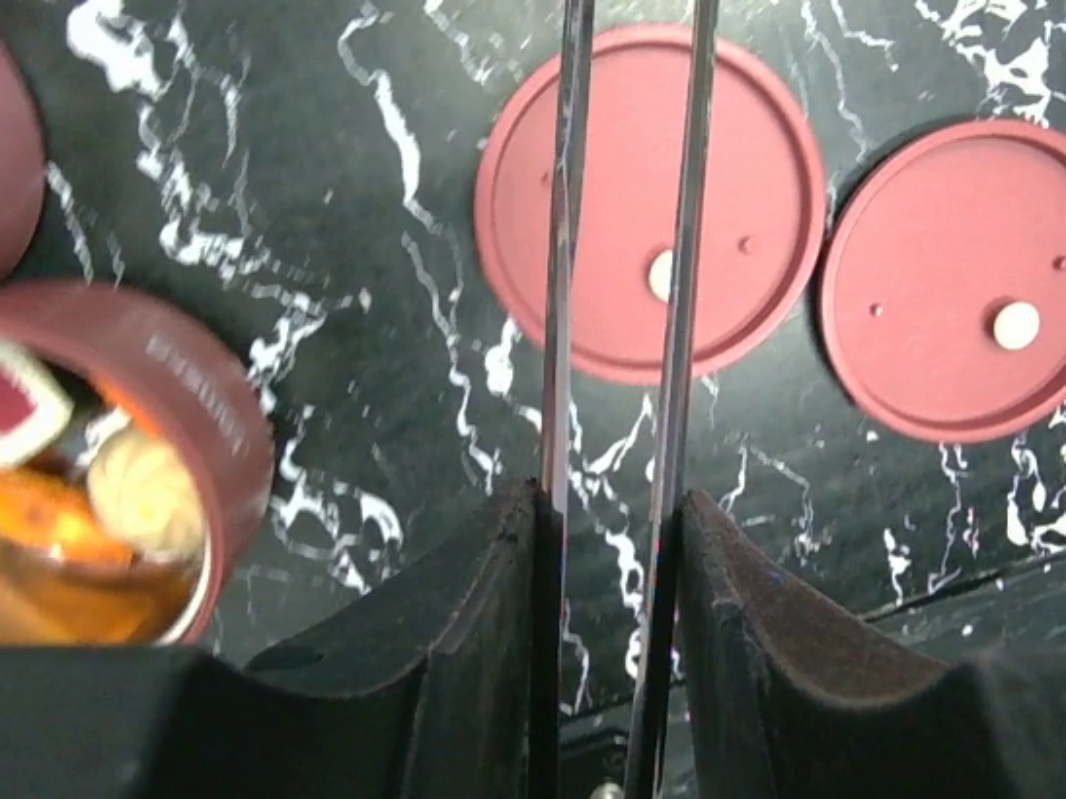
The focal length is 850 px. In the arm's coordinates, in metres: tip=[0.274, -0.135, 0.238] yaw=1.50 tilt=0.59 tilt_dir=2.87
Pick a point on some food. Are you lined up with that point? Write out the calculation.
Food: at (143, 492)
Going straight down, the gripper lands at: (545, 280)
Error right in the image: about -0.161 m
Error up in the image: about -0.074 m
Image right, in the arm's axes = (cos(yaw), sin(yaw)) = (cos(1.50), sin(1.50)) = (0.071, 0.997)
Image up, in the arm's axes = (-sin(yaw), cos(yaw)) = (-0.997, 0.071)
Move = error right * image right + error up * image up = -0.161 * (0.071, 0.997) + (-0.074) * (-0.997, 0.071) = (0.062, -0.166) m
Goal = tip + move = (0.274, -0.135) + (0.062, -0.166) = (0.336, -0.301) m
Length of the move = sqrt(0.062^2 + (-0.166)^2) = 0.177 m
Lined up (within 0.02 m)? 0.177 >= 0.02, so no
